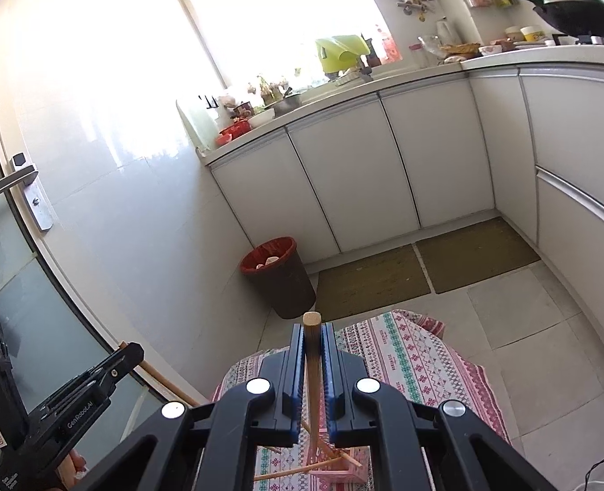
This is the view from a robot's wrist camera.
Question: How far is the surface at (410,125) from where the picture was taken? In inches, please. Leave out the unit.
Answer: 38.4

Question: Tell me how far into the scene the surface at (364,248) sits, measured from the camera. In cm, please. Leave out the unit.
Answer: 131.3

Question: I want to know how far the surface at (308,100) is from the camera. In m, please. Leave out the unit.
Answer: 1.392

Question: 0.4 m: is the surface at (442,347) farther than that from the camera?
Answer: yes

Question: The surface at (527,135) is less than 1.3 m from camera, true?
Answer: yes

